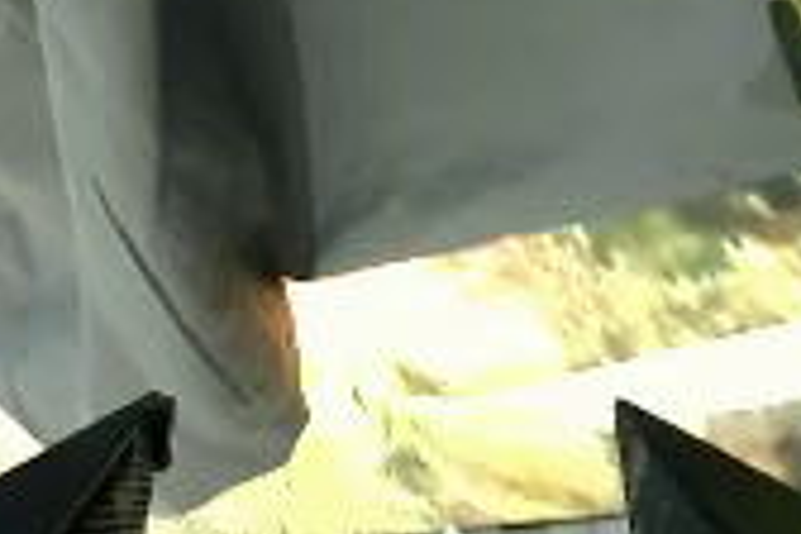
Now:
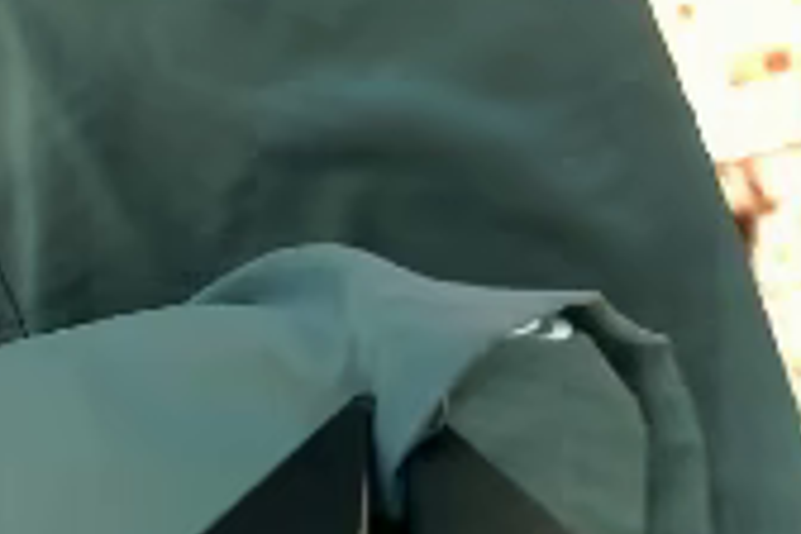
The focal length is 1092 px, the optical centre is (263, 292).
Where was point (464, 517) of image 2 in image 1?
on the gripper
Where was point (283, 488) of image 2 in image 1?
on the gripper
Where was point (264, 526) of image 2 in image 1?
on the gripper
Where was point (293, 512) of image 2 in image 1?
on the gripper
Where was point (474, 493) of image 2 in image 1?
on the gripper
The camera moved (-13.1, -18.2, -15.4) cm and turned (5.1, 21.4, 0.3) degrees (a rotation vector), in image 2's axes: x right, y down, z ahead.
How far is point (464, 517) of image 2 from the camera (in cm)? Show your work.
In image 1: it moves with the camera, so can't triangulate
Depth by eye: about 12.2 cm
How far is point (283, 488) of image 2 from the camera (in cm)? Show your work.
In image 1: it moves with the camera, so can't triangulate
Depth by eye: about 13.0 cm
